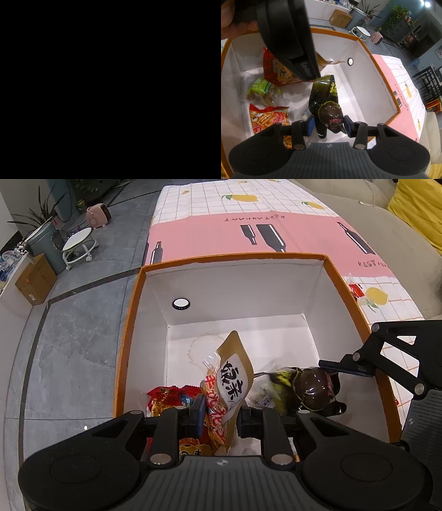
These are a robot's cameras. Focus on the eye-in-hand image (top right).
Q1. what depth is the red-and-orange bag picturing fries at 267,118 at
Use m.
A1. approx. 0.145 meters

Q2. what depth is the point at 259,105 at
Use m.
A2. approx. 0.152 meters

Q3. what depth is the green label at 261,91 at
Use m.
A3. approx. 0.145 meters

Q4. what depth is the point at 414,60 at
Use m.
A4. approx. 3.187 meters

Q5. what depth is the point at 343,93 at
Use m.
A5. approx. 0.280 meters

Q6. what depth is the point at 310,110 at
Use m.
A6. approx. 0.133 meters

